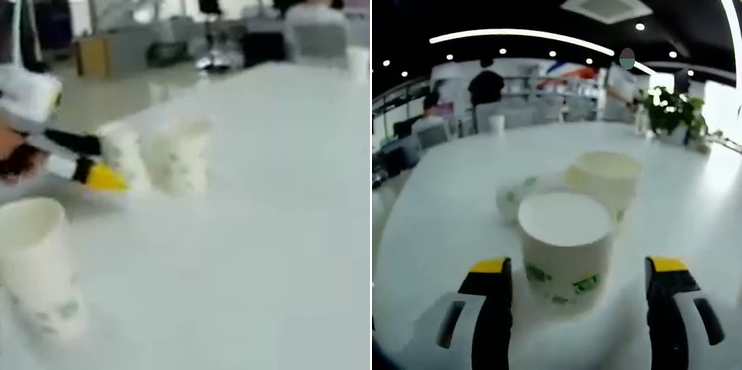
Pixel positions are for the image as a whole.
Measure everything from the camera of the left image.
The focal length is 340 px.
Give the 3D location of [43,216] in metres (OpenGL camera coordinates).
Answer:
(-0.107, -0.026, -0.245)

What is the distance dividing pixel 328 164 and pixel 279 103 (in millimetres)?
312

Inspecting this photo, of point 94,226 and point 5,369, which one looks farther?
point 94,226

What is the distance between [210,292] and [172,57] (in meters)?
5.60

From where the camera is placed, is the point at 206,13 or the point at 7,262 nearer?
the point at 7,262

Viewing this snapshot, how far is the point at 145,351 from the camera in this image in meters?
0.24

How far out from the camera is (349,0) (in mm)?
2381

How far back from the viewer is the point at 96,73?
17.028 feet

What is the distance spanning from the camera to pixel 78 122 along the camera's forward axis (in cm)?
344.4

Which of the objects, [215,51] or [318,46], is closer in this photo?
[318,46]

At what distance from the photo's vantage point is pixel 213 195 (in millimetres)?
423

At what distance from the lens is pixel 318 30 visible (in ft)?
6.24

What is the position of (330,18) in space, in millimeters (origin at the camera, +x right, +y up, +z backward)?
(930, 1034, -1854)

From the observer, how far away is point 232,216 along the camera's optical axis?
379 mm

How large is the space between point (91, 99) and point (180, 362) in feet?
14.27

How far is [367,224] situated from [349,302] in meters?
0.11

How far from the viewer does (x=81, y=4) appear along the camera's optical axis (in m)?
5.16
